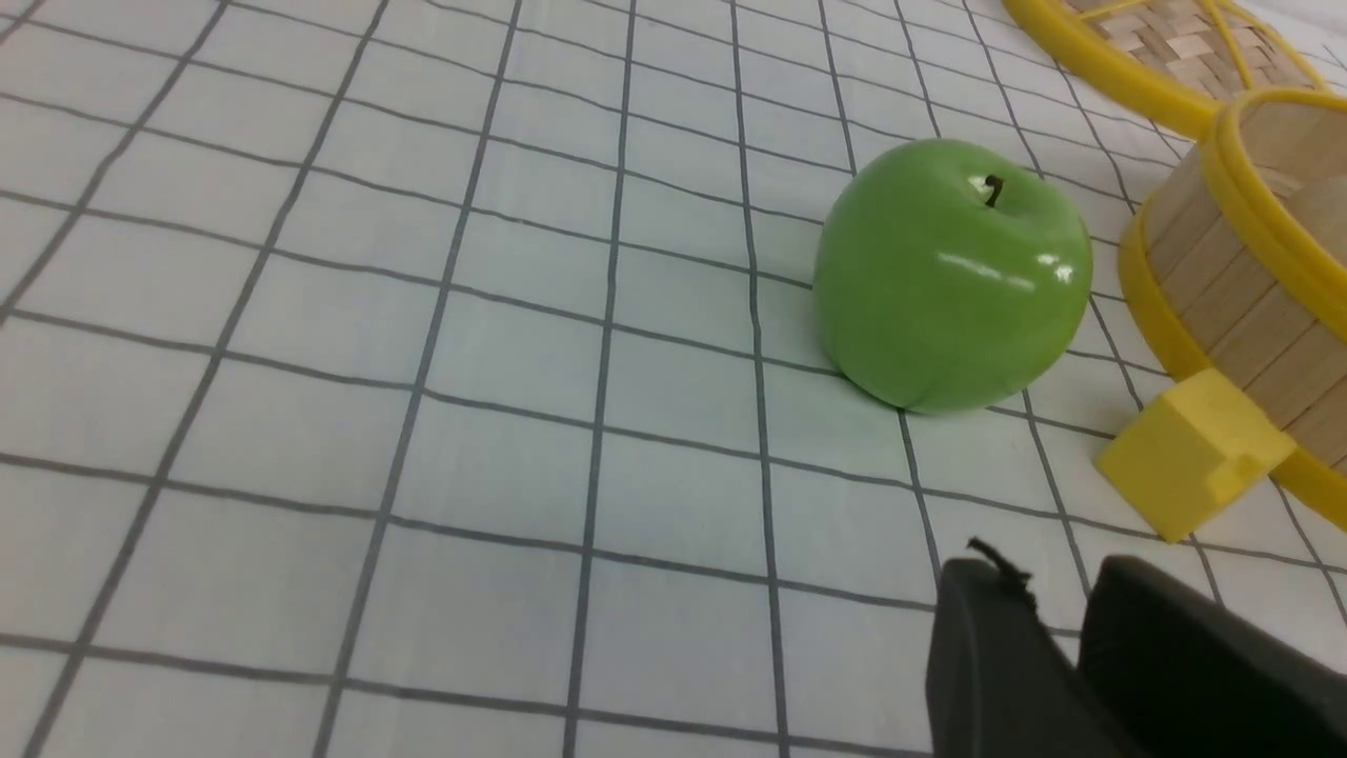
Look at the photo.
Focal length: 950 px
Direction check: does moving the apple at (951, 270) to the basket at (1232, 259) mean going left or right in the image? right
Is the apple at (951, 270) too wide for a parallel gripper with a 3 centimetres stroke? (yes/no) yes
